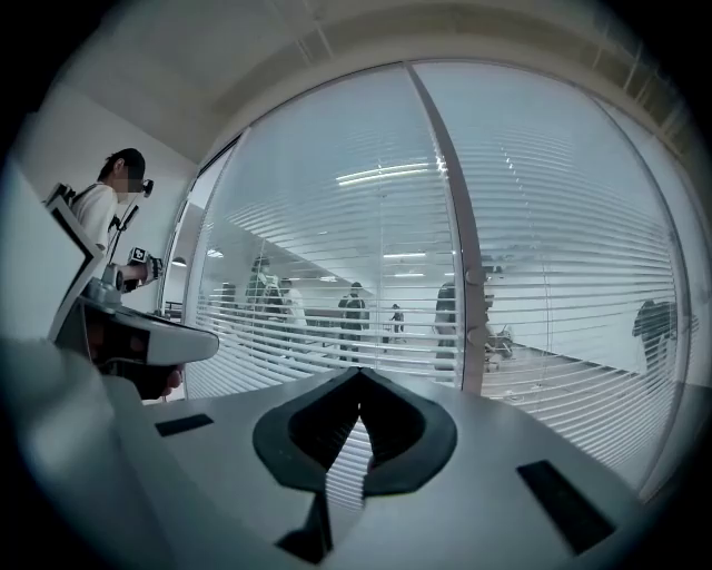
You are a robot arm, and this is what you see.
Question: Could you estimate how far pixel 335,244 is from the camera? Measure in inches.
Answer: About 15.0 inches from the camera.

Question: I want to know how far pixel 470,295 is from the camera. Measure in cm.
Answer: Maybe 25.7 centimetres.

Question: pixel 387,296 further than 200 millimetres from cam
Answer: yes

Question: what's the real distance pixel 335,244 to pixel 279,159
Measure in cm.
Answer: Straight line: 51.8 centimetres.

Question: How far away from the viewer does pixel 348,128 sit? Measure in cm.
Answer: Maybe 46.0 centimetres.

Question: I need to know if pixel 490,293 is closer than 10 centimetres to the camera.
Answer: no

